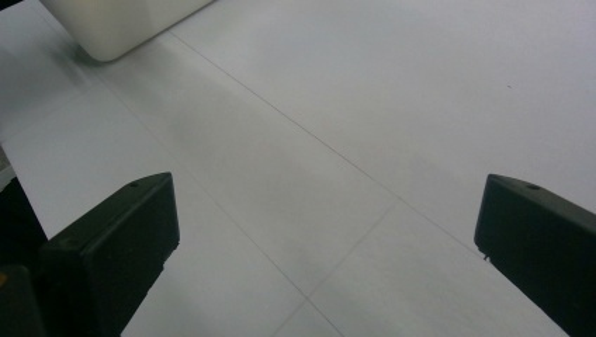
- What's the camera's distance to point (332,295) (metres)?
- 0.189 m
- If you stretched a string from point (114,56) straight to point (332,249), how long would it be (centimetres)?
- 30.6 cm
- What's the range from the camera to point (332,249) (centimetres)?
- 20.4 cm
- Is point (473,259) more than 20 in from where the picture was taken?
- No
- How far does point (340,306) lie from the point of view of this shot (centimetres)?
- 18.5 cm
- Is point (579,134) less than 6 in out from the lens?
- No
